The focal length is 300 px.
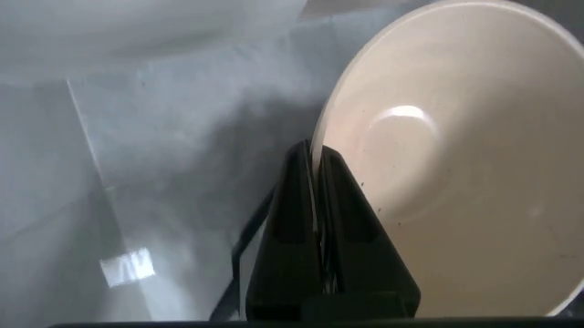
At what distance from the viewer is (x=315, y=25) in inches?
25.22

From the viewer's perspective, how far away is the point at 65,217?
518 mm

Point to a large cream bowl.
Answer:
(456, 164)

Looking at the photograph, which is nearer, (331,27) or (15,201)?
(15,201)

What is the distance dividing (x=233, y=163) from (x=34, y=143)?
350mm

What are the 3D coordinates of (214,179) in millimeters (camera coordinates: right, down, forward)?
(-170, 29, 676)

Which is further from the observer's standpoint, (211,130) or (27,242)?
(211,130)

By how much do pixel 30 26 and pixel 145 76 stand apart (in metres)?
0.367

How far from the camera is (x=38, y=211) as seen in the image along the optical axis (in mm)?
465

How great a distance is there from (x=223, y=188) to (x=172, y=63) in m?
0.287

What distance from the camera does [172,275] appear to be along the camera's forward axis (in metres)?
0.716

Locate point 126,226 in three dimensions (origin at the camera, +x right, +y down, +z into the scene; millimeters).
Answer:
(-366, 133, 661)

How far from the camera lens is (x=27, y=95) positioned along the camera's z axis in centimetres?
48.4

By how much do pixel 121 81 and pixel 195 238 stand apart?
0.377 meters

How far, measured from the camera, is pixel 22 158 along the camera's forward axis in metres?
0.453

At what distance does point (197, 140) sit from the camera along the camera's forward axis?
0.650 metres

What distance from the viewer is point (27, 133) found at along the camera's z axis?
472 millimetres

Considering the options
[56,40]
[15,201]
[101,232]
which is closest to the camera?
[56,40]
